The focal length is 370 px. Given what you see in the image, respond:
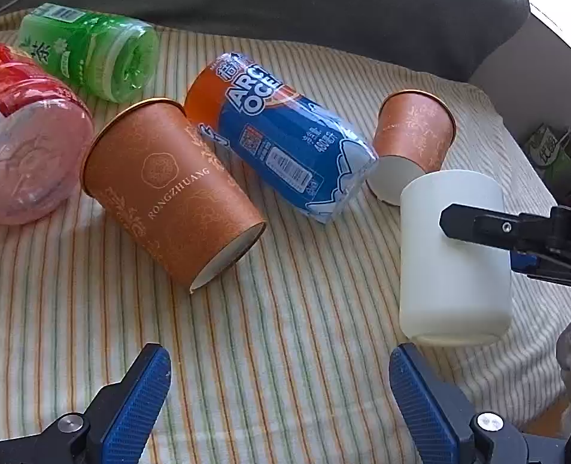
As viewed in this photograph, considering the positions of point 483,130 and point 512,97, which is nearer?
point 483,130

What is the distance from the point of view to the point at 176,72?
302 mm

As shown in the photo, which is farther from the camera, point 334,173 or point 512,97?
point 512,97

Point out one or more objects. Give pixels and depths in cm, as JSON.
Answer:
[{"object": "blue bottle", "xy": [282, 141], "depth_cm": 21.1}, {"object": "green bottle", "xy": [90, 48], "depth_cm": 20.8}, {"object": "red bottle", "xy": [12, 135], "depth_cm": 13.3}]

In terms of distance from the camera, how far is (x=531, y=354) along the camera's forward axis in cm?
24.4

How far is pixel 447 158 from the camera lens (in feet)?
1.187

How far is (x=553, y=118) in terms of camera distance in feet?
2.176

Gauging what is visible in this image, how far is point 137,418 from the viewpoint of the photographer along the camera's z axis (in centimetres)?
8.1

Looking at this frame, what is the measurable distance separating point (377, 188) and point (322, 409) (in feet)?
0.556

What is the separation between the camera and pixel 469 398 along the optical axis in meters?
0.204

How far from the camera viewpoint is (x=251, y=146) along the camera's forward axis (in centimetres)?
22.2

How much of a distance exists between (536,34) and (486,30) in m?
0.129

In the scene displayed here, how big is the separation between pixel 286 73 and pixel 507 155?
0.310 m

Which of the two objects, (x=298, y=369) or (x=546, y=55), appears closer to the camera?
(x=298, y=369)

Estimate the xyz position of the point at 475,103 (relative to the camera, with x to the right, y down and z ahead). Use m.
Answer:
(0.282, -0.195, 0.474)

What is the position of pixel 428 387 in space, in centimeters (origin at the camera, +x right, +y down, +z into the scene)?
(3.7, 4.0, 8.4)

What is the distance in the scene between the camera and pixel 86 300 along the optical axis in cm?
16.8

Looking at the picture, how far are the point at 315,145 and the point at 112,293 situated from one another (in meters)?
0.138
